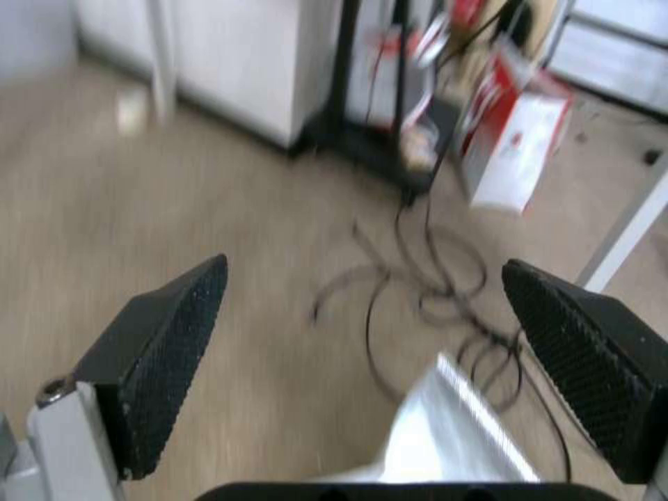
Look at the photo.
Say the depth of the spot at pixel [474, 217].
Answer:
106.8 centimetres.
What's the camera's distance to the spot at pixel [362, 133]?
Answer:
110.0 centimetres.
So how far away from us is the spot at pixel [648, 78] in this picture?
Answer:
215.0 centimetres.
Depth check: is the spot at pixel [82, 263] in front of the spot at pixel [438, 213] from the camera's point of view?
Answer:
Yes.
Camera-to-spot at pixel [160, 53] range?
Answer:
102.4 centimetres.
How much distance separates the camera from the spot at pixel [378, 124]?
Answer:
111.5 centimetres.
What is the true 3D distance from the spot at pixel [160, 53] to the spot at pixel [474, 217]?
Answer:
104.5 centimetres.
